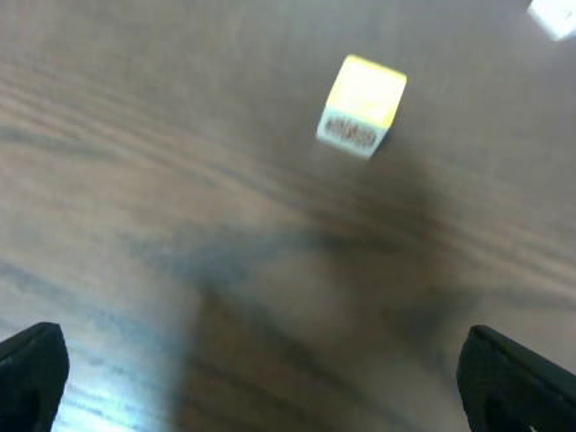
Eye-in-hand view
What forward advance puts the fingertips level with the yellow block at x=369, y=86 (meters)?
0.123 m
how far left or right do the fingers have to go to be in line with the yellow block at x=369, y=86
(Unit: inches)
Right 2.0 in
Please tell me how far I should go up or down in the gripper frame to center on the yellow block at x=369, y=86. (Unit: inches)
Up 1.2 in
